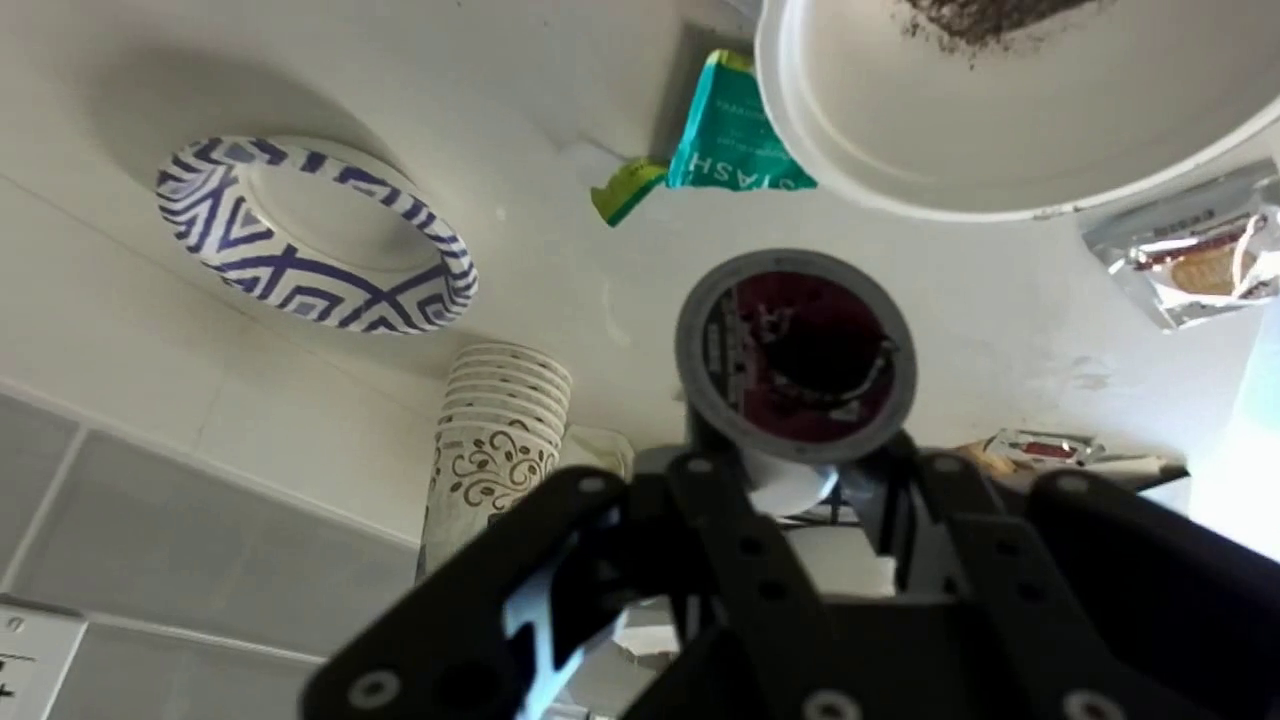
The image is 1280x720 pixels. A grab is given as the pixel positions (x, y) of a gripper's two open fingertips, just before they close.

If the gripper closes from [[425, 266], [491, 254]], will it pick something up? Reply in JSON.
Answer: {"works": false, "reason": "finger_hits_object"}

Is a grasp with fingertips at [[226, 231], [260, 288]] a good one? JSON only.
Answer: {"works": false, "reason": "finger_hits_object"}

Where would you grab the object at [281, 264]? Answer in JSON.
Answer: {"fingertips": [[417, 243], [495, 277]]}

